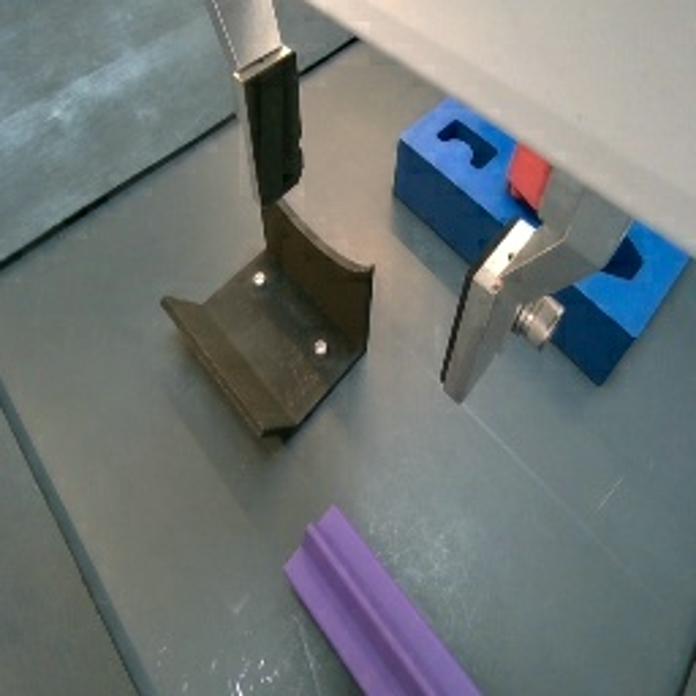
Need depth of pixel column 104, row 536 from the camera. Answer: 27.9 cm.
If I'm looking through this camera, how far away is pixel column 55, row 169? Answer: 39.4 cm.
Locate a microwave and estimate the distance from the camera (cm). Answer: Not in frame.
